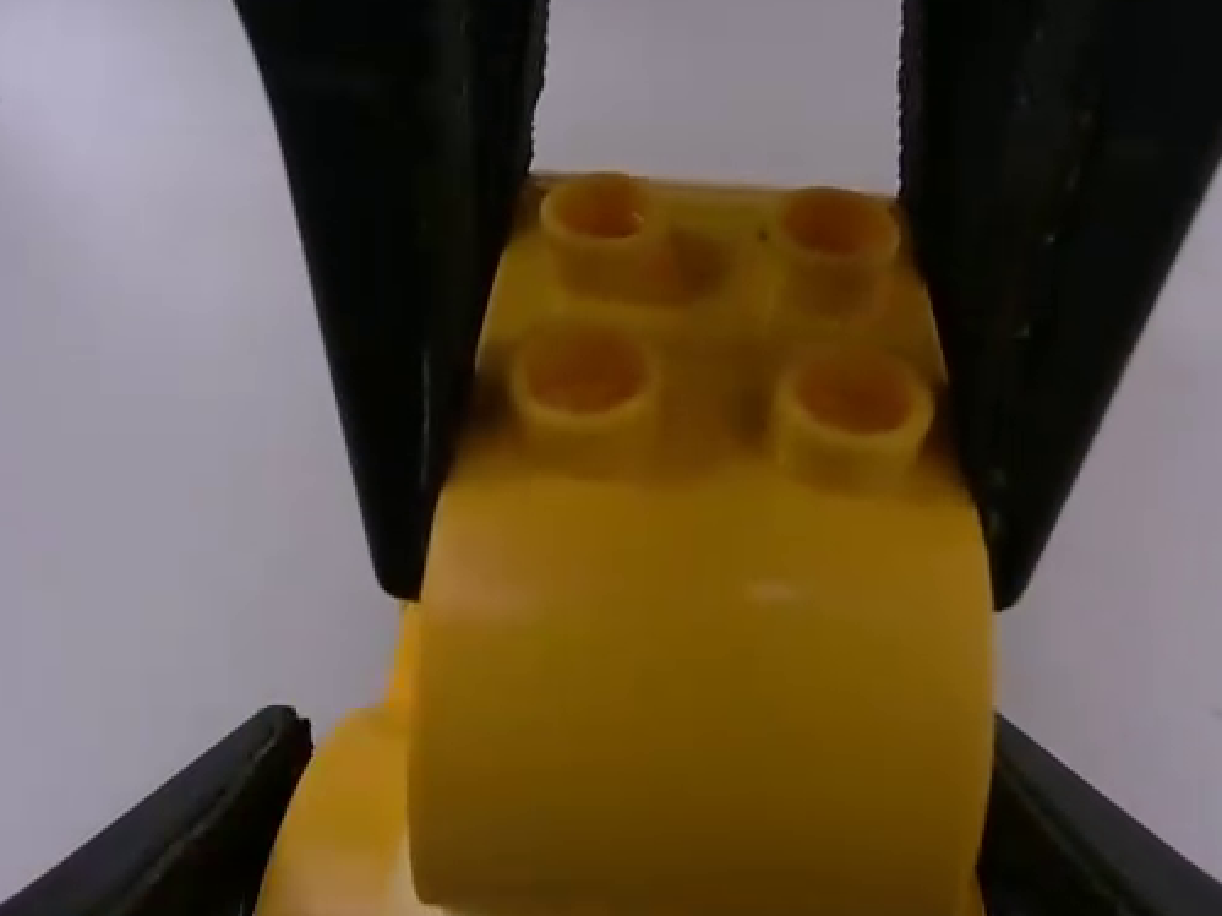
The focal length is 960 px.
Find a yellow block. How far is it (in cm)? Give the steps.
Pixel: (704, 694)
Endpoints: (434, 539), (986, 579)
Apparent size = √((986 − 434)² + (579 − 539)²) = 553 px
Real size ≈ 3.1 cm
Depth = focal length × real size / apparent size = 960 × 3.1 / 553 = 5.4 cm
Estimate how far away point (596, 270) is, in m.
0.067
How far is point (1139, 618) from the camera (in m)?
0.120
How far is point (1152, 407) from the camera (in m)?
0.142
